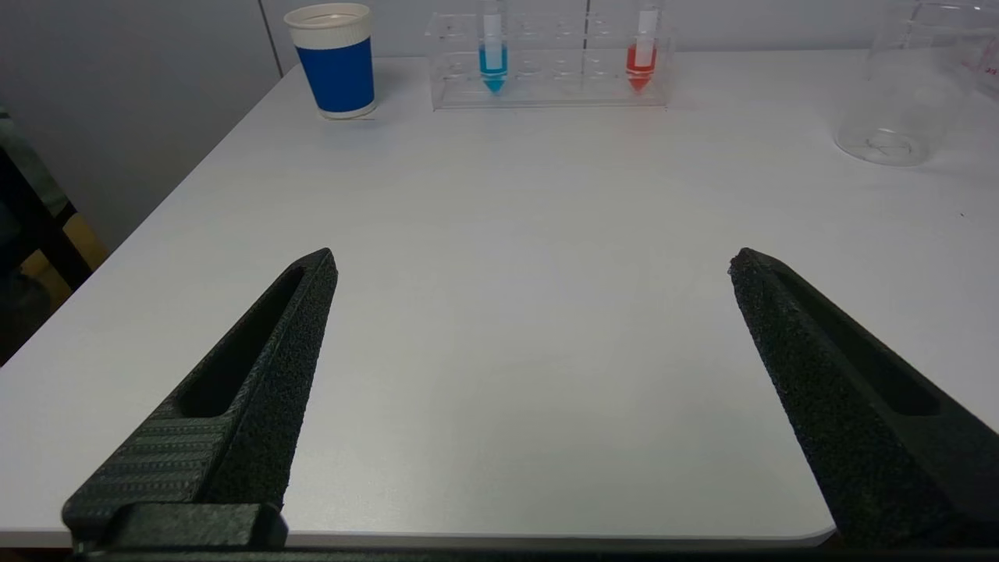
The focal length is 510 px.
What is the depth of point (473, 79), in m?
0.52
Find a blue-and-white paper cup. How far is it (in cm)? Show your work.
Position in the image: (331, 26)
Opposite edges: (302, 63), (372, 59)
Size in pixels = √((372 − 302)² + (63 − 59)²) = 70 px
True size ≈ 6.4 cm
Depth = focal length × true size ÷ size in pixels = 510 × 6.4 ÷ 70 = 46.6 cm
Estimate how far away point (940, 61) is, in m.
0.36
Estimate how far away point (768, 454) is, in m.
0.22
